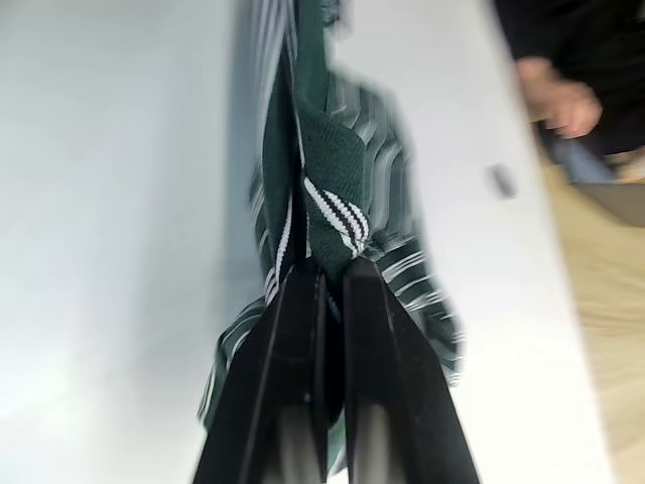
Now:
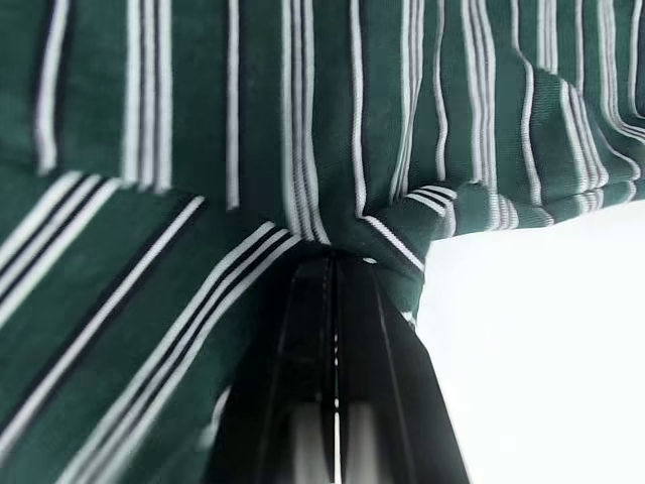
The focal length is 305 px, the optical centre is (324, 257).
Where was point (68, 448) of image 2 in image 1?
out of view
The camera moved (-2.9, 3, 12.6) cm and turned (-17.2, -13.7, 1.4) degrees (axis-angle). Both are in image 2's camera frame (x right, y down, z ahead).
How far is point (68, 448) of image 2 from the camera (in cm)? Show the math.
In image 1: out of view, so can't triangulate
Estimated depth ≈ 7.8 cm
